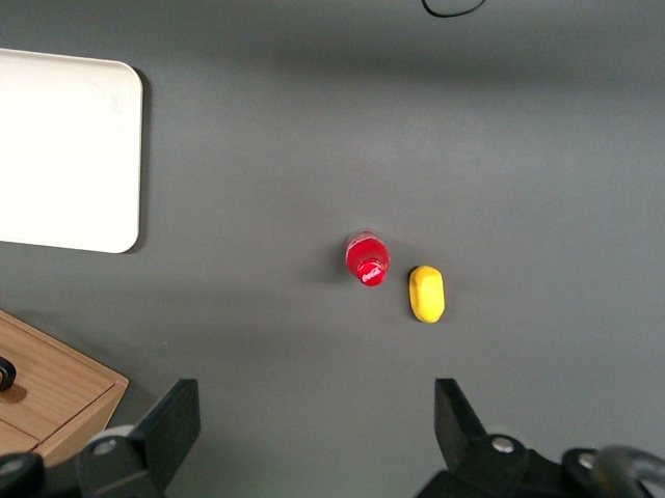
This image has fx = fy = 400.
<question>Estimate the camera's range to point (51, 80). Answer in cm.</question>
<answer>55.3</answer>
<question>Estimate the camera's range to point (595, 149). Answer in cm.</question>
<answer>56.2</answer>
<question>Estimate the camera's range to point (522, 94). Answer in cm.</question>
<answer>55.2</answer>
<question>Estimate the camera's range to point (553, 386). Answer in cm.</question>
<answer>61.5</answer>
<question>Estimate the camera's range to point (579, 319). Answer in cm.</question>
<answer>59.9</answer>
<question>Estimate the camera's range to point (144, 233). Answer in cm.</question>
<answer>58.6</answer>
